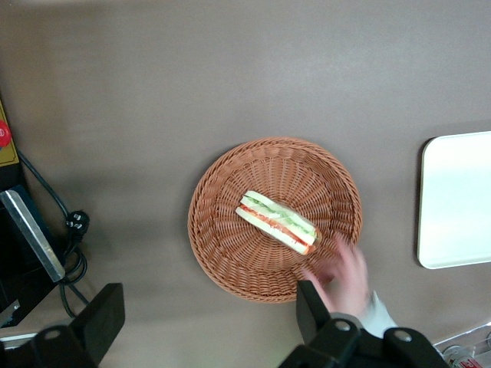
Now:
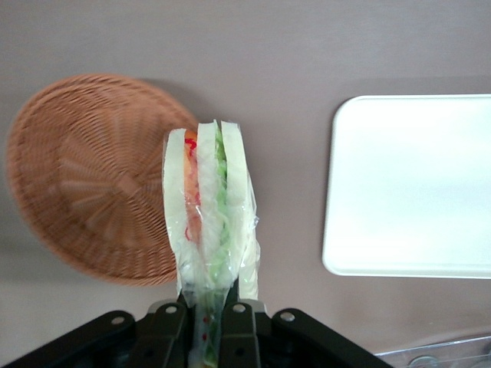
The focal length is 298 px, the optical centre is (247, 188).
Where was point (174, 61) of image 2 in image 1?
[309, 123]
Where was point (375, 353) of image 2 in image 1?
[460, 335]
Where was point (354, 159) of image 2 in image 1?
[436, 179]
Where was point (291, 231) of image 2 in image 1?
[392, 240]
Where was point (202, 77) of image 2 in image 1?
[329, 133]
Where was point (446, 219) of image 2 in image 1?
out of view
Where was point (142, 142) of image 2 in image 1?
[285, 184]
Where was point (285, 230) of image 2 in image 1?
[387, 240]
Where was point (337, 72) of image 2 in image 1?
[421, 122]
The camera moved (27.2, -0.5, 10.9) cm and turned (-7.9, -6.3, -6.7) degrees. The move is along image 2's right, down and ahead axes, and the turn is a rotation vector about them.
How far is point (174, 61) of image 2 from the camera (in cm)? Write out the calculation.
Match in image 1: (309, 123)
Lens distortion: small
Corrected for the turn = (309, 123) rotated by (7.9, 6.3, 6.7) degrees = (358, 86)
Parallax in x = 358 − 174 = 184 px
Pixels from centre = 358 − 247 = 111 px
Depth = (focal length × move right − pixels from centre × move ahead) / parallax = (298 × 27.2 − 111 × 10.9) / 184 = (8105.6 − 1209.9) / 184 = 6895.7 / 184 = 37.5 cm
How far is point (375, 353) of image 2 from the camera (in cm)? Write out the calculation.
Match in image 1: (460, 335)
Lens distortion: small
Corrected for the turn = (460, 335) rotated by (7.9, 6.3, 6.7) degrees = (480, 322)
Parallax in x = 480 − 375 = 105 px
Pixels from centre = 480 − 247 = 233 px
Depth = (focal length × move right − pixels from centre × move ahead) / parallax = (298 × 27.2 − 233 × 10.9) / 105 = (8105.6 − 2539.7) / 105 = 5565.9 / 105 = 53.0 cm
